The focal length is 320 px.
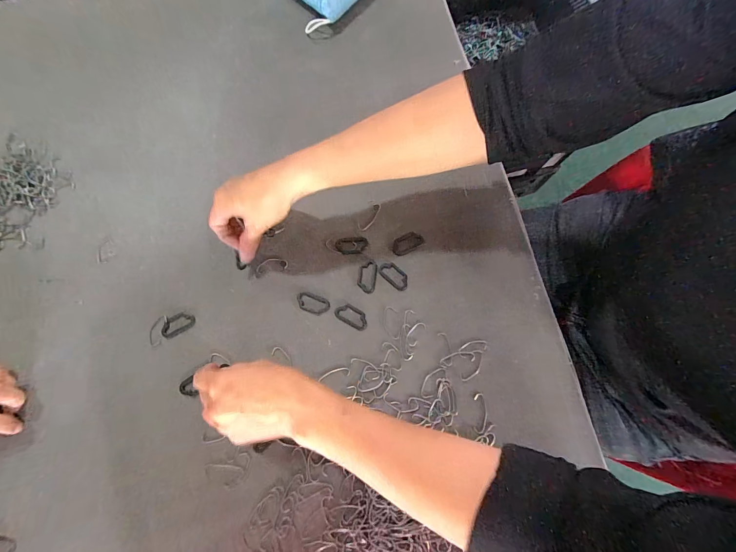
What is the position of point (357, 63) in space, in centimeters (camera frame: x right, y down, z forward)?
(-1.4, -29.7, 45.2)

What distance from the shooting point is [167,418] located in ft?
1.156

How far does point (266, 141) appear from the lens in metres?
0.433

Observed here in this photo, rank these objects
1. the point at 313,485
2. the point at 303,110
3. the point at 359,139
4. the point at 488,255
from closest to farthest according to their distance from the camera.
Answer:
the point at 359,139 < the point at 313,485 < the point at 488,255 < the point at 303,110

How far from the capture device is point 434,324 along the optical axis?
363mm

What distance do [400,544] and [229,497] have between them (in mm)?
179

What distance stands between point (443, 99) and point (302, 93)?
9.29 inches

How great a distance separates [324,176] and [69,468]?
410 millimetres

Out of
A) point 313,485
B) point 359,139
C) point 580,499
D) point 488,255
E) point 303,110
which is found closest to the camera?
point 580,499

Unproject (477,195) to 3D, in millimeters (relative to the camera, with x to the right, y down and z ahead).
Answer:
(136, -100, 403)

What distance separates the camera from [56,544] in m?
0.334

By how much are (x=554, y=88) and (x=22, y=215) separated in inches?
23.87

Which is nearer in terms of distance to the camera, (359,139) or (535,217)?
(359,139)

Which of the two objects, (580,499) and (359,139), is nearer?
(580,499)

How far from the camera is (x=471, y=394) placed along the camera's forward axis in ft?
1.136

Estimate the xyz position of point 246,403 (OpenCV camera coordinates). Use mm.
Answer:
(-100, 105, 267)

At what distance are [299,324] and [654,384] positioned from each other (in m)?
0.365

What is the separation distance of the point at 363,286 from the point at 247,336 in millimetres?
144

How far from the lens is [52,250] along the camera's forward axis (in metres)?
0.399

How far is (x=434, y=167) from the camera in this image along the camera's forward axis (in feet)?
1.045

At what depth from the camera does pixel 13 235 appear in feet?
1.325

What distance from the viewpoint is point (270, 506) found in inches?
13.05
